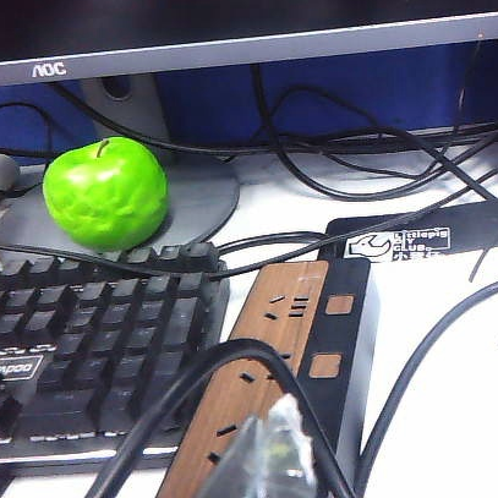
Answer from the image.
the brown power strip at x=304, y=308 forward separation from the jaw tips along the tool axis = 16.0 cm
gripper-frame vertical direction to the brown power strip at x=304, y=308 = down
